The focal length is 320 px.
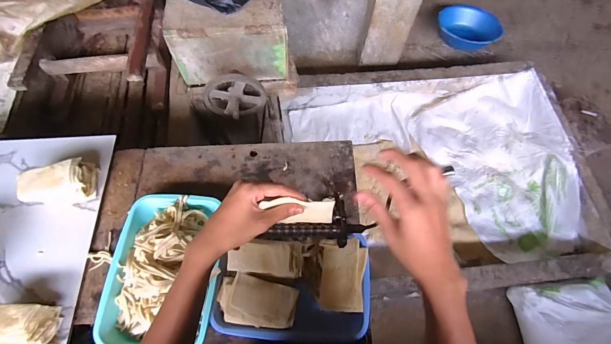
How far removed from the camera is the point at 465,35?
2049 mm

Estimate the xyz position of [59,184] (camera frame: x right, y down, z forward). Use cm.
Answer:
(-52.8, 2.6, 67.9)

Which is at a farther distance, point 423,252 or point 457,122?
point 457,122

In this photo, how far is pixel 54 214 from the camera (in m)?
0.718

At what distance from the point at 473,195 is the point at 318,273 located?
1.274 meters

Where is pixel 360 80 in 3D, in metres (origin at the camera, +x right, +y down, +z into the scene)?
(0.296, -0.491, 1.700)

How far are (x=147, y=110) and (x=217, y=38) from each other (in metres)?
0.552

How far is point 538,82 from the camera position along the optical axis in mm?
1687

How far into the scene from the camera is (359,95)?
69.45 inches

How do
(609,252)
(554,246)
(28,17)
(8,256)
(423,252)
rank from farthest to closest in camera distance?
1. (554,246)
2. (609,252)
3. (28,17)
4. (8,256)
5. (423,252)

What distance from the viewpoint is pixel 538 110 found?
165.2 centimetres

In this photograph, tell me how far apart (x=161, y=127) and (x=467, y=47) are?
191.5cm

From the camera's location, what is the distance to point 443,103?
181.7 cm

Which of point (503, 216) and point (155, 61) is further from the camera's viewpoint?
point (503, 216)

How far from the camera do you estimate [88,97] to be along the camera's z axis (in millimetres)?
1301

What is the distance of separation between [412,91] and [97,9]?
155.3 cm

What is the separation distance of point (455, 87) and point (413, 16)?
46.1cm

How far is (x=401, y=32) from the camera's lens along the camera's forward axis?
1722 mm

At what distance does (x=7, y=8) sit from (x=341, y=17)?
1465mm

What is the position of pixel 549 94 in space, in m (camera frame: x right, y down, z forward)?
(1.291, -0.408, 1.671)

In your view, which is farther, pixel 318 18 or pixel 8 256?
pixel 318 18

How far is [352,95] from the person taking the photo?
69.20 inches

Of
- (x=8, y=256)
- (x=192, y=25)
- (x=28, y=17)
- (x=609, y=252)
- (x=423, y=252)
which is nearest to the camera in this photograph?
(x=423, y=252)
